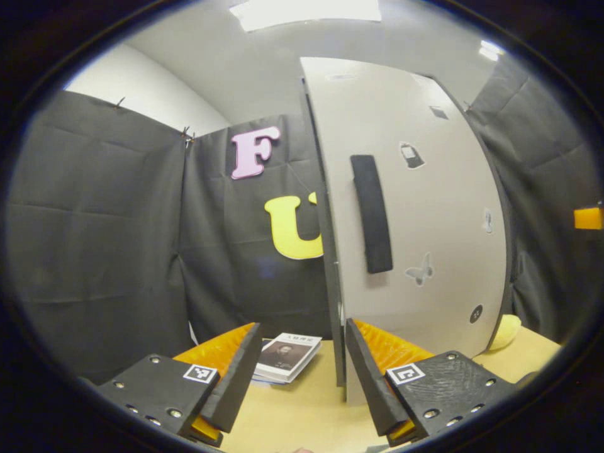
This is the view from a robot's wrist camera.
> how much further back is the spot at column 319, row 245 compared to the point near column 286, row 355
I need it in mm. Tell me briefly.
Looks like 348 millimetres.
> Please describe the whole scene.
A gripper with two orange and black fingers reaches over a light wooden-looking surface, with a tall pale panel that has a black handle and stickers standing on the right. A book or stack of printed papers with a portrait on the front lies near the left finger. Black cloth hangs behind, with a pink letter F and a yellow letter, partly hidden by the panel, on it.
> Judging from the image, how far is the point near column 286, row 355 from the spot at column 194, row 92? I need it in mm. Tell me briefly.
About 2866 millimetres.
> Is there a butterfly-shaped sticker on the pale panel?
Yes, there is a butterfly-shaped sticker on it.
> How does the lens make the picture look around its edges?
Dark and curved, like a fisheye view.
